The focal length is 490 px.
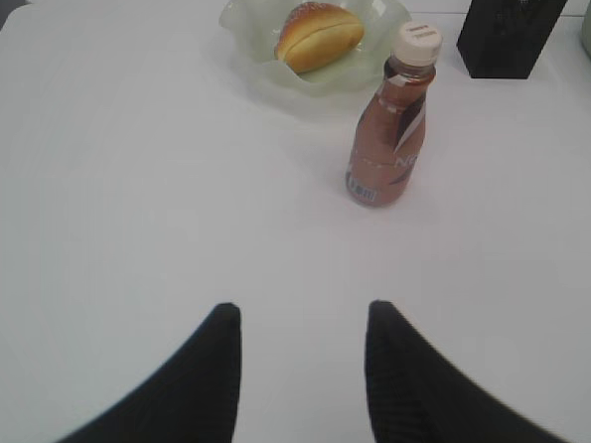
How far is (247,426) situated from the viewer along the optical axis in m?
0.321

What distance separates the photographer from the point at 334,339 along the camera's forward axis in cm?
36.2

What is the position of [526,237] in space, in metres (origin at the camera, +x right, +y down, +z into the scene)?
(0.206, 0.014, 0.438)

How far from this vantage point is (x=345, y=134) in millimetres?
499

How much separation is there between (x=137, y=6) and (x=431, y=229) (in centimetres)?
45.7

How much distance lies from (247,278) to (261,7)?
0.345 meters

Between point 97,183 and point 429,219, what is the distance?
29.7 cm

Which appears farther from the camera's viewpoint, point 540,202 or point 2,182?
point 540,202

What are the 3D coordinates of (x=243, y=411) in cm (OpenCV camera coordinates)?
(-3.4, 12.5, 32.6)

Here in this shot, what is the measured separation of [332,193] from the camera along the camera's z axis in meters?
0.449

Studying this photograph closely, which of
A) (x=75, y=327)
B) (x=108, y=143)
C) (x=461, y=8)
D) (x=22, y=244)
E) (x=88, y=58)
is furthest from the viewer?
(x=461, y=8)

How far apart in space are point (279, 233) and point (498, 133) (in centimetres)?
27.1

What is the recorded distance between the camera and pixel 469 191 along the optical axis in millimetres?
466

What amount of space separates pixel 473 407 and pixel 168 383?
4.9cm

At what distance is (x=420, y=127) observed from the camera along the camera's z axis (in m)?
0.382

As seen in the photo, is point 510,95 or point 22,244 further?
point 510,95

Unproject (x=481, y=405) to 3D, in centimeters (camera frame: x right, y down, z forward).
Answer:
(2.8, 2.8, 7.6)

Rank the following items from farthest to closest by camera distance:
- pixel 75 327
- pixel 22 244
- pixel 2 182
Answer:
pixel 2 182 > pixel 22 244 > pixel 75 327

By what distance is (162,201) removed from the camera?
427 mm

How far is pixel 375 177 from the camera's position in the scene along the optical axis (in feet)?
1.343

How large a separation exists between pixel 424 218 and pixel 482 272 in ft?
0.221

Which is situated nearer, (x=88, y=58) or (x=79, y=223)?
(x=79, y=223)

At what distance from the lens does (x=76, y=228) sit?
0.402 m
